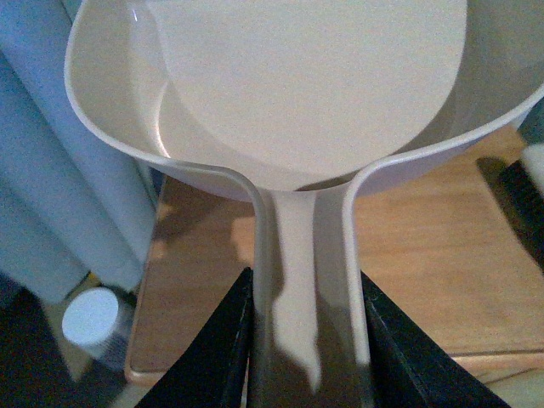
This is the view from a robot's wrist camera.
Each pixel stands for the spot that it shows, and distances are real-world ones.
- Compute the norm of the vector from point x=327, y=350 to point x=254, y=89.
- approximately 14.4 cm
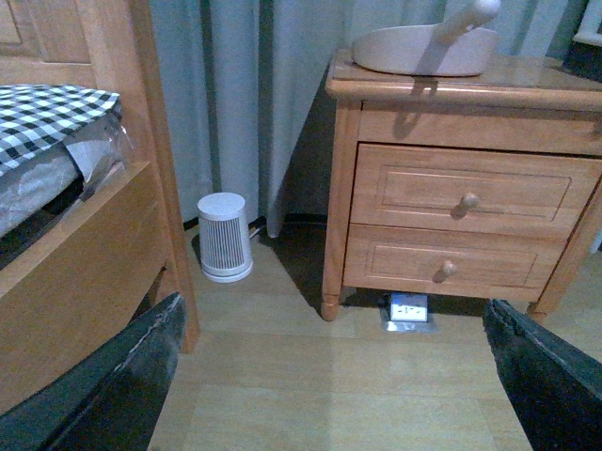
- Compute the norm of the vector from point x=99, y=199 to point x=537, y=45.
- approximately 87.9 cm
